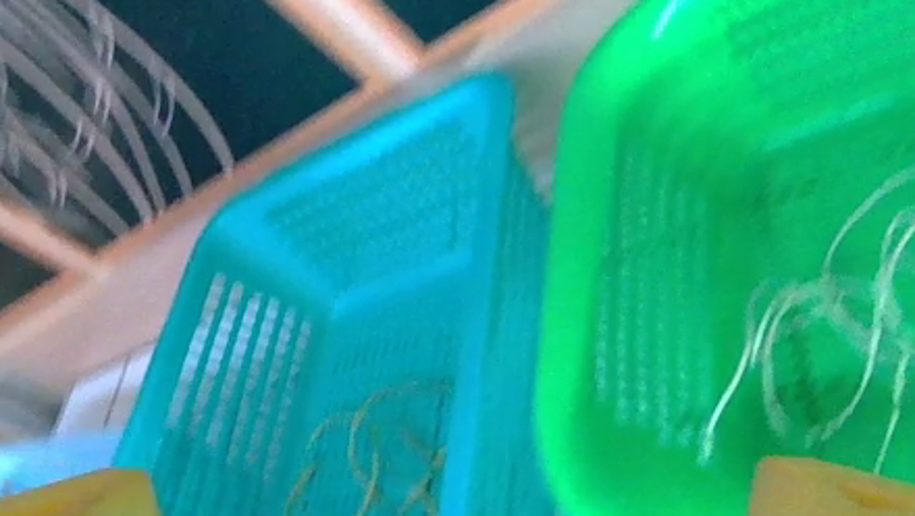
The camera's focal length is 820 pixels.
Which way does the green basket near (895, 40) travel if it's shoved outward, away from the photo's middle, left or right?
Right.

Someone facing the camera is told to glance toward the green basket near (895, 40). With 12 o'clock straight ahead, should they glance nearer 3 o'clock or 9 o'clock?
9 o'clock.

